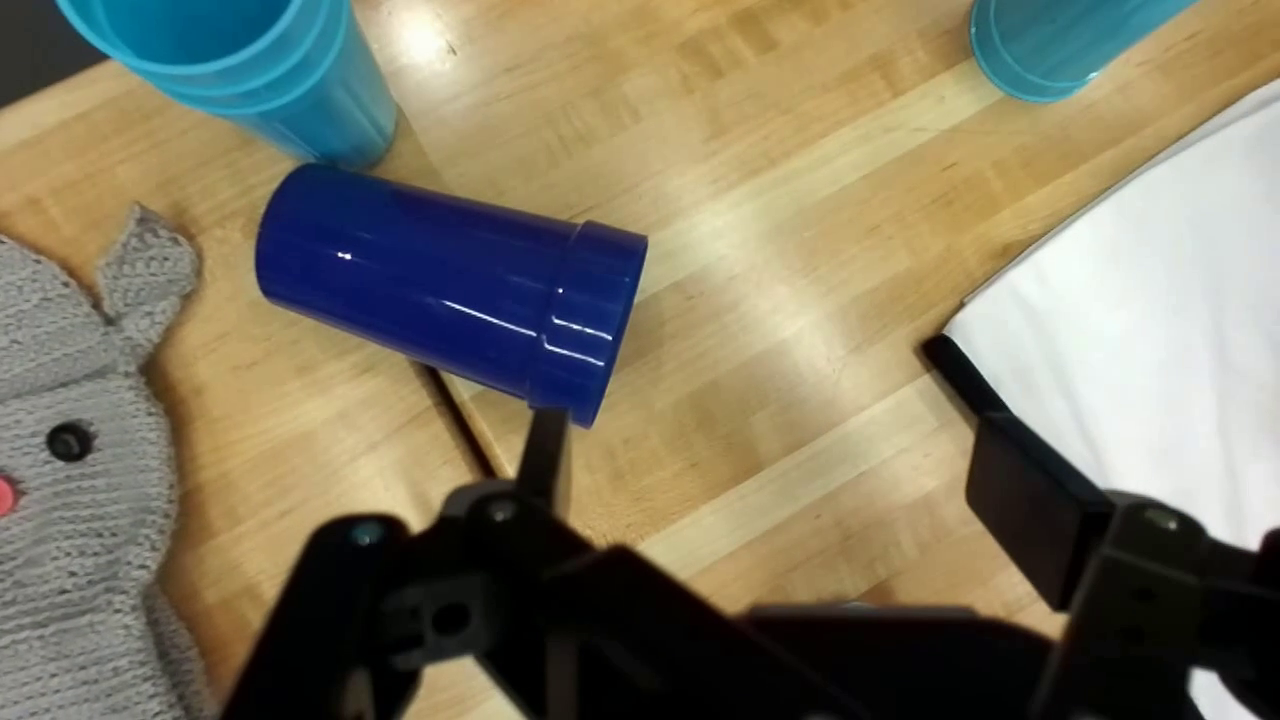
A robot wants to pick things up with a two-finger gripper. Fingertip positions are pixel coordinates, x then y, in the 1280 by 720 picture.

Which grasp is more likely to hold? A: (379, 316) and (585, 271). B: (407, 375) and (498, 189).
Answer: B

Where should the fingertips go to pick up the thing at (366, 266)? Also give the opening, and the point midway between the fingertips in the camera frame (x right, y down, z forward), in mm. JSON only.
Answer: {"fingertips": [[417, 384], [483, 184]], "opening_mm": 90, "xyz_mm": [-80, -32, 310]}

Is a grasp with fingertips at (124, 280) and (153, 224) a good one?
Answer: No

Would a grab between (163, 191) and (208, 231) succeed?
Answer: No

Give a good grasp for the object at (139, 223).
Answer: [[109, 232], [165, 278]]

